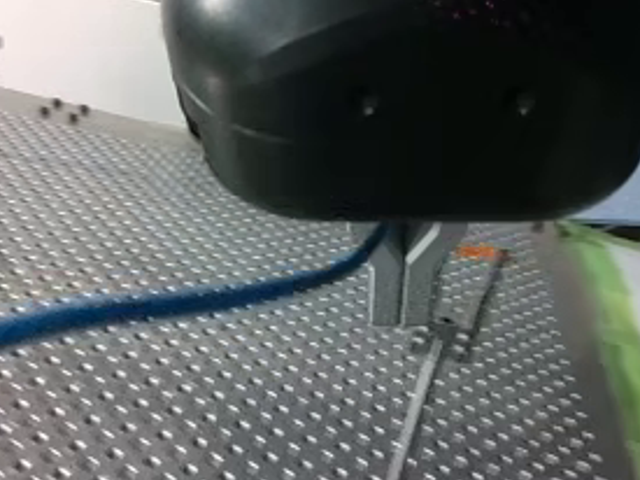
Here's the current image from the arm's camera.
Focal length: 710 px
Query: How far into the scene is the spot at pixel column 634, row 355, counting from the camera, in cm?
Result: 55.5
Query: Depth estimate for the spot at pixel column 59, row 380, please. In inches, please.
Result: 16.4
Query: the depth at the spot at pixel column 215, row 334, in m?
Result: 0.480
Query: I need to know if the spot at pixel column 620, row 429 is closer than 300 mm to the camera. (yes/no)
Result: No.
